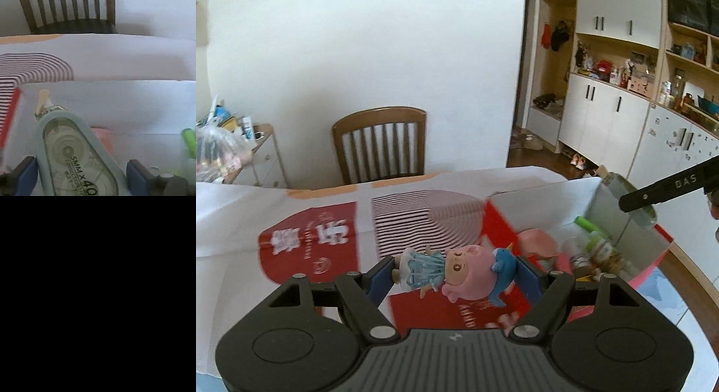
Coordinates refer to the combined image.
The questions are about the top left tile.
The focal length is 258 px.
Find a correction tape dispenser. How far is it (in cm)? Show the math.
Location: (82, 175)
Edges: (39, 177), (115, 162)
Span in the image = √((115 - 39)² + (177 - 162)²) = 77 px
Actual span ≈ 3.9 cm
Depth = focal length × actual span / span in the image = 258 × 3.9 / 77 = 13.1 cm
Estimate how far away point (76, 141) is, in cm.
13.7
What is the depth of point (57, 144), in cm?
13.6
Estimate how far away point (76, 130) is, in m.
0.140
